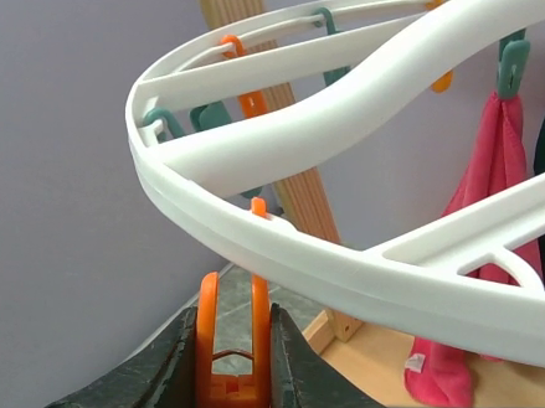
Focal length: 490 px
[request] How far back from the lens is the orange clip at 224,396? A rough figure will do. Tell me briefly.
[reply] Roughly 125 mm from the viewpoint.
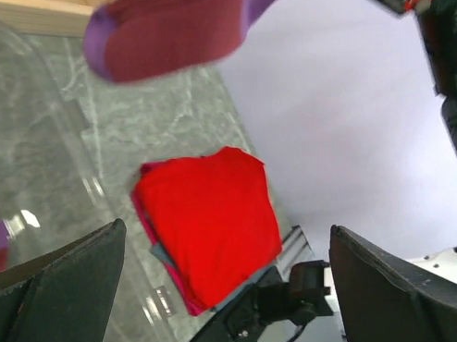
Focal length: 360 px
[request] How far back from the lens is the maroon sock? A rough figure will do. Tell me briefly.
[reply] Roughly 245 mm from the viewpoint.
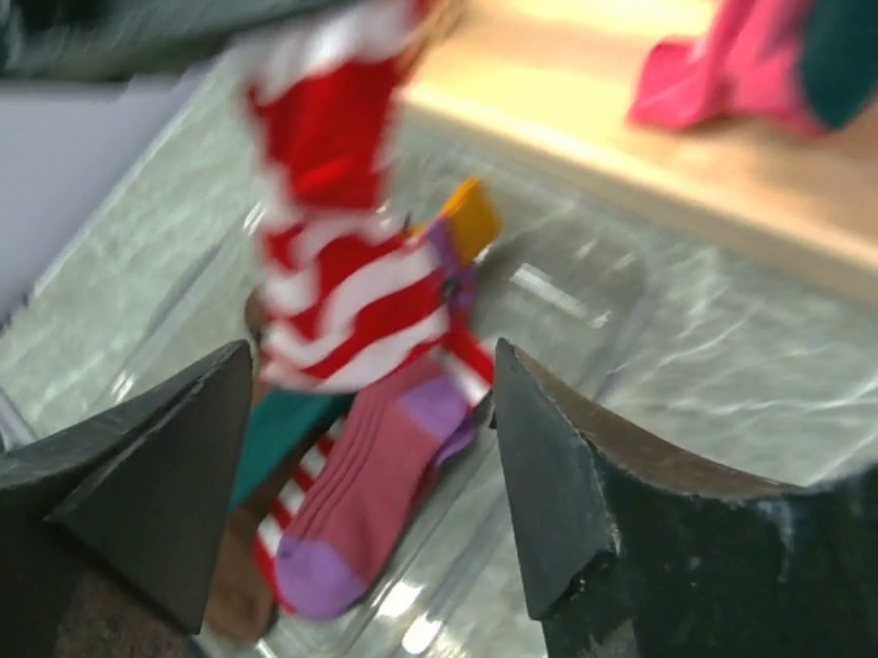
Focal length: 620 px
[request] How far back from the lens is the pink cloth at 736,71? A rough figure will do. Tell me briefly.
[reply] Roughly 380 mm from the viewpoint.
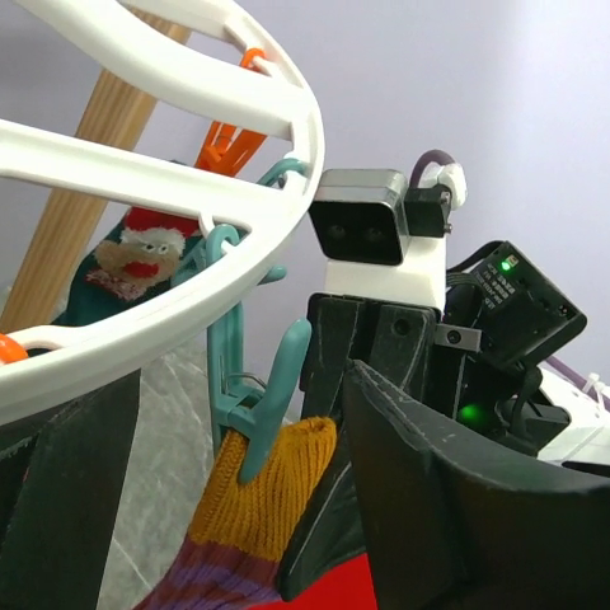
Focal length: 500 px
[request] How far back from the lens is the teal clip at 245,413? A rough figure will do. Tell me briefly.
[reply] Roughly 152 mm from the viewpoint.
